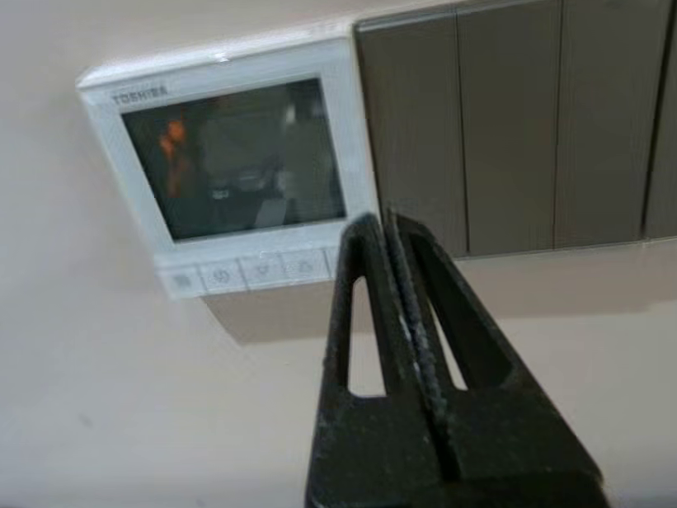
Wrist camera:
Question: If I'm looking through this camera, how far away is point 287,492? Give it in meters. Tell me briefly.
Answer: About 0.323 m.

Question: Report the depth value at point 654,240. Give it in meters. Tell me briefly.
Answer: Around 0.189 m.

Question: Please report the distance between the lens and the panel at 235,162. Give it in meters. Tell me briefly.
Answer: It's roughly 0.178 m from the lens.

Question: I'd like the distance from the camera to point 287,293. Give it in meters. Tell me briefly.
Answer: That's 0.233 m.

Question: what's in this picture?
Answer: a black gripper is in front of a pale wall with a white toshiba control unit that has a dark screen and a row of buttons, next to a row of grey-brown switch-like panels.

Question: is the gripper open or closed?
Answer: it's closed

